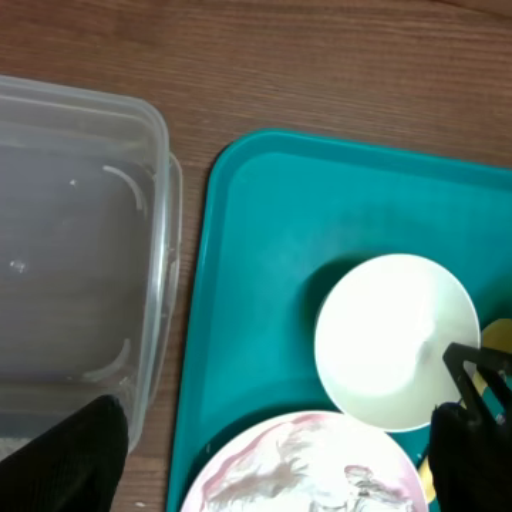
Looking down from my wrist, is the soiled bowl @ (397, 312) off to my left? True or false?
False
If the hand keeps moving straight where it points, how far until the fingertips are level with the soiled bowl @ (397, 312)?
Ignoring sideways offset, the soiled bowl @ (397, 312) is ahead of the fingertips along the approach axis by 22.1 centimeters.
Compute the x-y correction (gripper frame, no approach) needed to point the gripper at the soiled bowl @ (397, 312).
In the tool frame, pointing the fingers straight at the soiled bowl @ (397, 312) calls for a shift of 8.8 centimeters to the right and 11.7 centimeters down.
